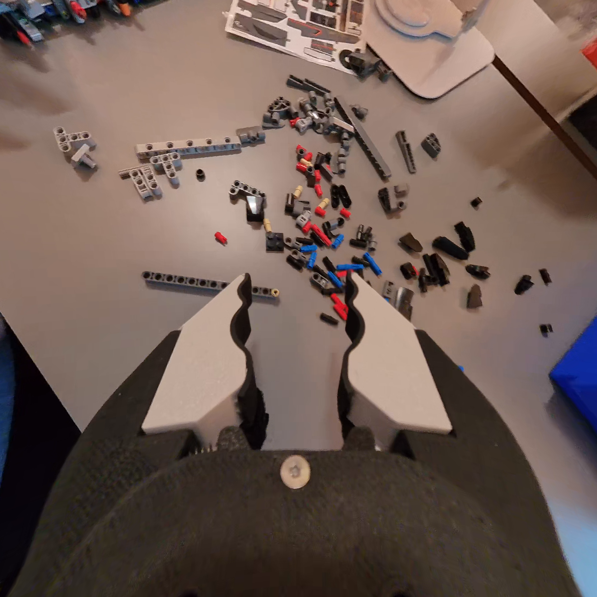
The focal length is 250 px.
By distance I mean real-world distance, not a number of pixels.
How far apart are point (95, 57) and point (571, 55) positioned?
2.032 ft

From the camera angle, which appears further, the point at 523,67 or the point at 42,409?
the point at 523,67

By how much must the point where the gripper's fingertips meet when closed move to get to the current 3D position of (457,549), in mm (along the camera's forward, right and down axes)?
(-112, 25, 55)

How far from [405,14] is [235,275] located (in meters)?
0.381

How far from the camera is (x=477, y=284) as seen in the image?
0.782ft

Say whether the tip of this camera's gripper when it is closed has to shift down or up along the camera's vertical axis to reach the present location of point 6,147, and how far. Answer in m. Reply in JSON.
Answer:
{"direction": "up", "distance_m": 0.102}

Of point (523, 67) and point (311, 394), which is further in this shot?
point (523, 67)

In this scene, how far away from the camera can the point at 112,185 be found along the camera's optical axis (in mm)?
203

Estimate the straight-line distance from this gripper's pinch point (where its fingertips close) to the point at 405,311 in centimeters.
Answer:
12.1

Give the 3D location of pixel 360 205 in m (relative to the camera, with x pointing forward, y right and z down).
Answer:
(0.245, 0.061, -0.091)

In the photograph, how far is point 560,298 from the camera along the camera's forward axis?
264mm

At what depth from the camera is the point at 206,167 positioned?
22.3cm

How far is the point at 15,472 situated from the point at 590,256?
627 millimetres

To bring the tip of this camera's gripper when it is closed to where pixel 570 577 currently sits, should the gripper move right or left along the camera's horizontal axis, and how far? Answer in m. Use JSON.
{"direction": "right", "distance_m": 0.044}

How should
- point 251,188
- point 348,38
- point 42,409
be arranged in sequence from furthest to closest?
point 348,38
point 42,409
point 251,188

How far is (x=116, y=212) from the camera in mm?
199

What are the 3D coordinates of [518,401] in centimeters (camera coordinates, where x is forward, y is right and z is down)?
(22.8, 20.0, 9.4)

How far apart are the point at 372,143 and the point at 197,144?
169 mm

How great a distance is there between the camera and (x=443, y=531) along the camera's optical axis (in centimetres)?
4.2

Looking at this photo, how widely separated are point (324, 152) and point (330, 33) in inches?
6.30

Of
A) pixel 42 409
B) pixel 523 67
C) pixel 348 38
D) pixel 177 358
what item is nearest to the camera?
pixel 177 358

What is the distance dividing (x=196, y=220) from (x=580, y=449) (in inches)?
15.70

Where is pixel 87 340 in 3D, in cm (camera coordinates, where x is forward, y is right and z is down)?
(17.6, -14.9, 2.9)

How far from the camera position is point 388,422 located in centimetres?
6.3

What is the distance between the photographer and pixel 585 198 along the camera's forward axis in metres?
0.306

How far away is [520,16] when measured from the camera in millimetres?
367

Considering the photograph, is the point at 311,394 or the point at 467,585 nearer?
the point at 467,585
